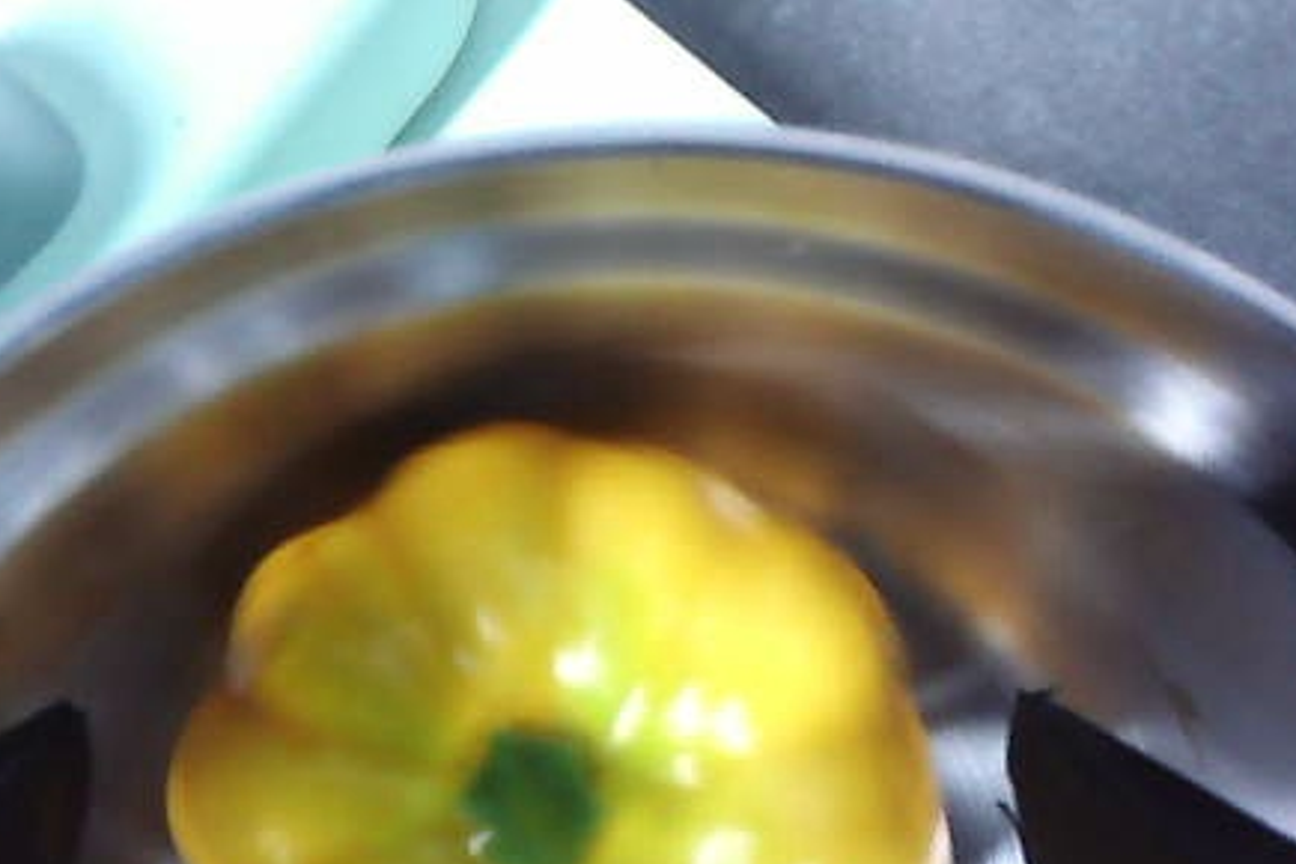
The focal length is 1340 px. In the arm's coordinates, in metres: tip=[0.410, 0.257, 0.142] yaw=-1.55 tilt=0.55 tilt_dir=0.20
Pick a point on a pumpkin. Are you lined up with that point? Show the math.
Pumpkin: at (555, 793)
Where the gripper would land: (558, 744)
Error right in the picture ≈ 0.000 m
Error up in the picture ≈ -0.004 m
Picture right, in the arm's axes = (cos(yaw), sin(yaw)) = (cos(-1.55), sin(-1.55)) = (0.021, -1.000)
Picture up, in the arm's axes = (-sin(yaw), cos(yaw)) = (1.000, 0.021)
Move = error right * picture right + error up * picture up = 0.000 * (0.021, -1.000) + (-0.004) * (1.000, 0.021) = (-0.004, 0.000) m
Target = tip + move = (0.410, 0.257) + (-0.004, 0.000) = (0.406, 0.257) m
Distance to move = sqrt((-0.004)^2 + 0.000^2) = 0.004 m
Lined up (within 0.02 m)? 0.004 < 0.02, so yes
